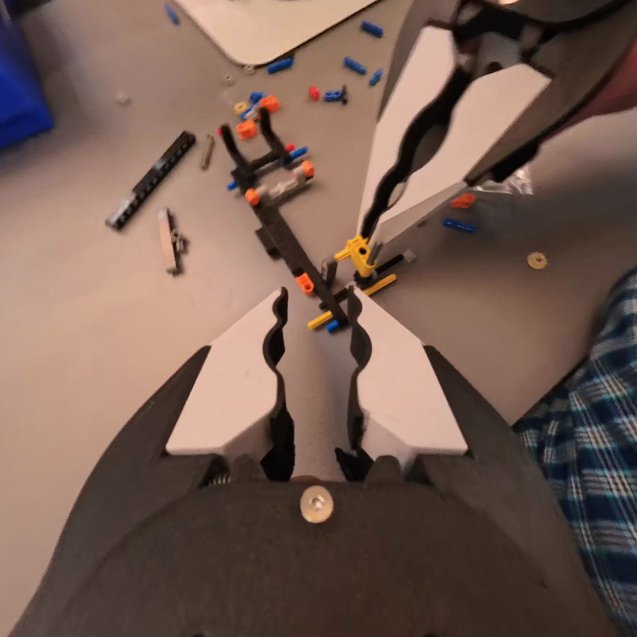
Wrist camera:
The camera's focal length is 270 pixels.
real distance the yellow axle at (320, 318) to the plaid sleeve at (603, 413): 16 centimeters.
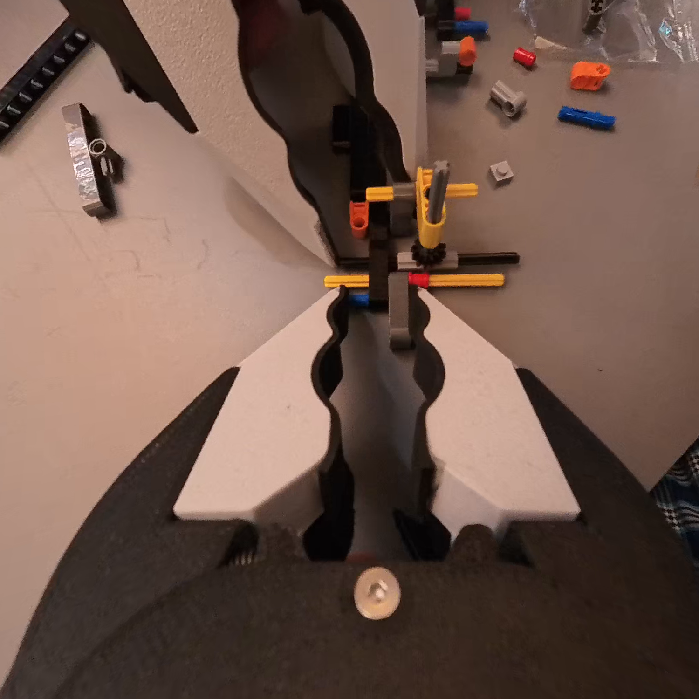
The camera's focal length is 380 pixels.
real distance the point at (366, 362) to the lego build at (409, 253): 5 centimeters.
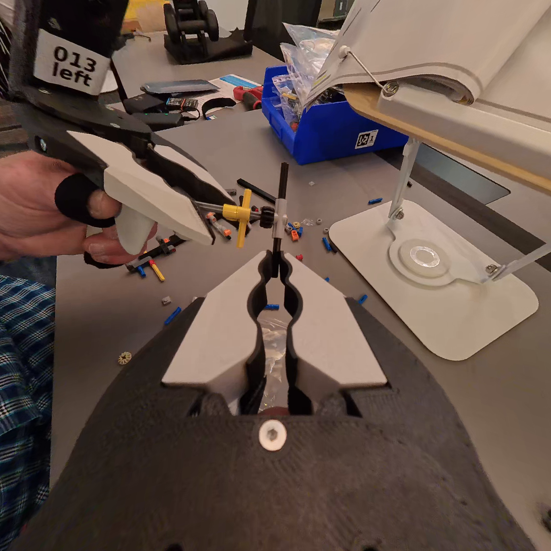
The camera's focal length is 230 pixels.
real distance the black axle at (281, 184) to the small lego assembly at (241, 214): 3 centimeters.
